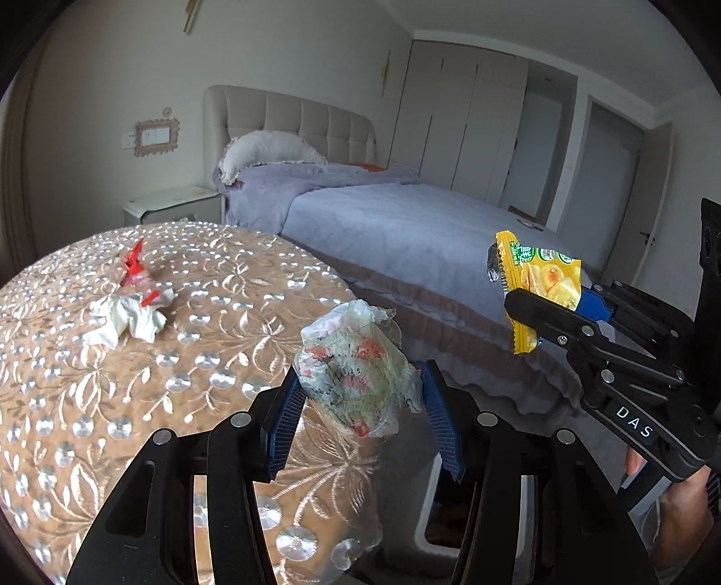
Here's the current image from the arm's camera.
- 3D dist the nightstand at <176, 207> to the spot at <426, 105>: 313.6 cm.
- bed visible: Yes.
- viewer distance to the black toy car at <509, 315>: Not in view.
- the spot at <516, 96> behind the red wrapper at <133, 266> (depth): 192.1 cm.
